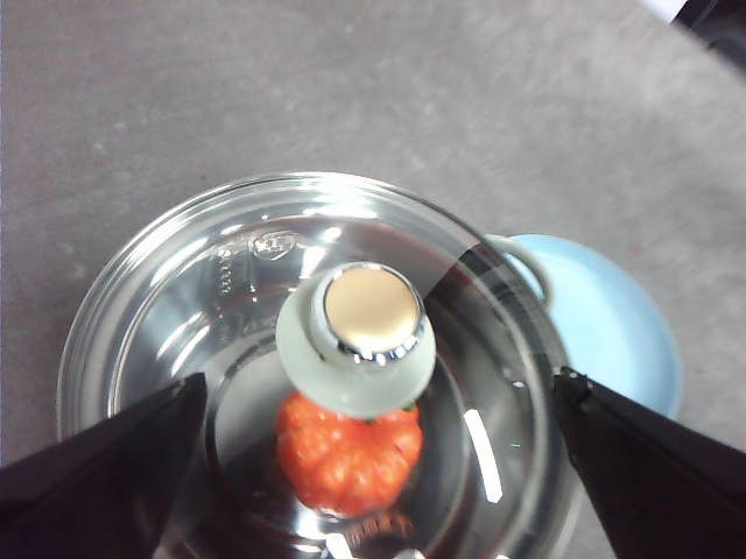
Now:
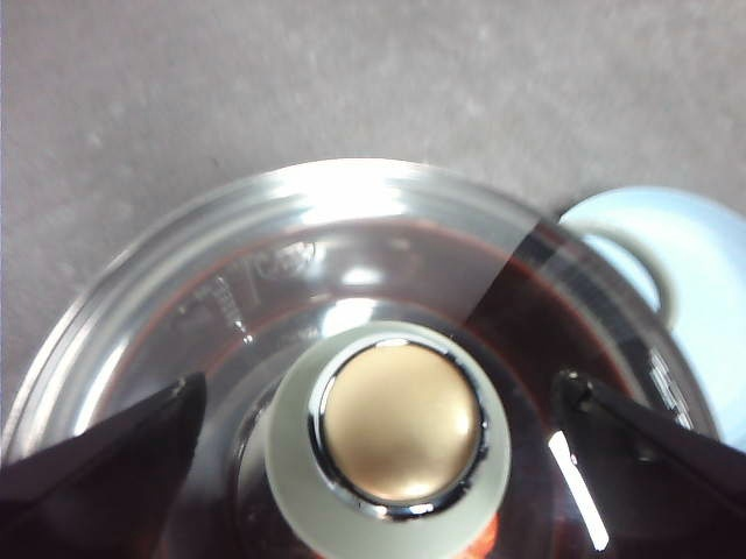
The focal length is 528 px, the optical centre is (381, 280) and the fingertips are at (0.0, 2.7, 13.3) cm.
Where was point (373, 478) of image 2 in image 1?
[352, 336]
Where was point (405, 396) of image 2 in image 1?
[374, 296]
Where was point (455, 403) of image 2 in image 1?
[404, 303]
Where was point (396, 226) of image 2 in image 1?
[363, 226]
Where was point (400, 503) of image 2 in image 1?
[368, 352]
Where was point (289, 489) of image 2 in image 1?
[295, 362]
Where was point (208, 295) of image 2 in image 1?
[216, 261]
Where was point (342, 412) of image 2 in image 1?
[335, 301]
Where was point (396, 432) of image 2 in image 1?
[368, 314]
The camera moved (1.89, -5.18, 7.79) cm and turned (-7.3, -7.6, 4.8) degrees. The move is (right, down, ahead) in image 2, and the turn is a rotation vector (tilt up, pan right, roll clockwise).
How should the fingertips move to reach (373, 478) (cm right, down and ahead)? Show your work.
Same point in image 1: (352, 336)
Lens distortion: small
With the camera's turn undone = (352, 336) rotated by (7.3, 7.6, -4.8) degrees = (424, 268)
Disparity in y = 268 - 478 = -210 px
Pixels from centre = 268 - 280 = -12 px
Depth = (focal length * move down - pixels from centre * move ahead) / disparity = (528 * (-5.18) - (-12) * 7.79) / (-210) = (-2735.04 - (-93.48)) / (-210) = -2641.56 / (-210) = 12.6 cm
Right of the camera = (x - centre x) * depth / focal length = (373 - 381) * 12.6 / 528 = -0.2 cm
Down from the camera = (y - centre y) * depth / focal length = (478 - 280) * 12.6 / 528 = 4.7 cm
Offset = (right, down, depth) - fingertips = (-0.2, 4.7, 12.6) - (0.0, 2.7, 13.3) = (-0.2, 2.0, -0.7) cm
Would the fingertips close on that exact spot? maybe
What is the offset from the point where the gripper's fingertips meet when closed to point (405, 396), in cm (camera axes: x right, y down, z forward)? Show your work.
Same point in image 1: (374, 296)
Lens distortion: small
With the camera's turn undone = (374, 296) rotated by (7.3, 7.6, -4.8) degrees = (443, 226)
Disparity in y = 226 - 396 = -170 px
Pixels from centre = 226 - 280 = -54 px
Depth = (focal length * move down - pixels from centre * move ahead) / disparity = (528 * (-5.18) - (-54) * 7.79) / (-170) = (-2735.04 - (-420.66)) / (-170) = -2314.38 / (-170) = 13.6 cm
Right of the camera = (x - centre x) * depth / focal length = (405 - 381) * 13.6 / 528 = 0.6 cm
Down from the camera = (y - centre y) * depth / focal length = (396 - 280) * 13.6 / 528 = 3.0 cm
Offset = (right, down, depth) - fingertips = (0.6, 3.0, 13.6) - (0.0, 2.7, 13.3) = (0.6, 0.3, 0.3) cm
Would the fingertips close on that exact spot? yes
